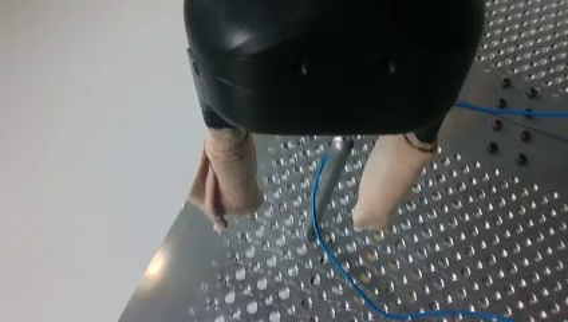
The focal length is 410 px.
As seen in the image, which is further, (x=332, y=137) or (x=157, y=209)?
(x=332, y=137)

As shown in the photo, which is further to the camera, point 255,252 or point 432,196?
point 432,196

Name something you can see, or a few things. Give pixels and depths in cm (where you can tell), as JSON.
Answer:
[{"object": "blue cable", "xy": [335, 264]}, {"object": "slim metal post", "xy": [332, 172], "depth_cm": 24.8}]

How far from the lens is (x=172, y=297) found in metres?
0.33

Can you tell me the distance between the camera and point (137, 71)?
0.43m

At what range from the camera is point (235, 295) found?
13.22 inches

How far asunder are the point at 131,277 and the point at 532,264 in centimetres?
35.0

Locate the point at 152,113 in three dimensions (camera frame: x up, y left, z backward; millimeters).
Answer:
(60, 137, -408)

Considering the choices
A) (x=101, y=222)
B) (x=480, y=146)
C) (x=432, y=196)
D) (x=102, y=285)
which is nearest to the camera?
(x=102, y=285)

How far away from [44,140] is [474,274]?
0.41m

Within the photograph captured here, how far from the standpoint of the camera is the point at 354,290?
0.35 metres

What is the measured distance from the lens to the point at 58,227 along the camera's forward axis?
0.35 m

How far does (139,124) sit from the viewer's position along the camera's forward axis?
402 mm

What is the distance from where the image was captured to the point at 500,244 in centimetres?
37.4

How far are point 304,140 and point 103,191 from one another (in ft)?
0.63

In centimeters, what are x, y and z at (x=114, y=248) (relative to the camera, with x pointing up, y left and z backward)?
(-6.3, 14.7, -34.5)

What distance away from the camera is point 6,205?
1.167 ft

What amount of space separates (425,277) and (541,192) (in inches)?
6.13
